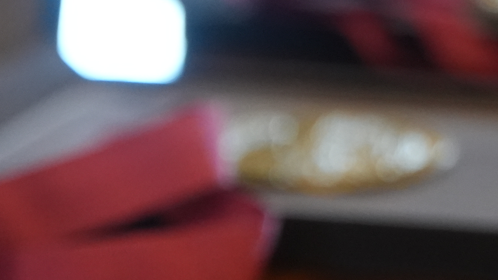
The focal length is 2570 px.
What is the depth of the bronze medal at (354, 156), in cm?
68.8
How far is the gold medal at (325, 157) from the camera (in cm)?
68.8
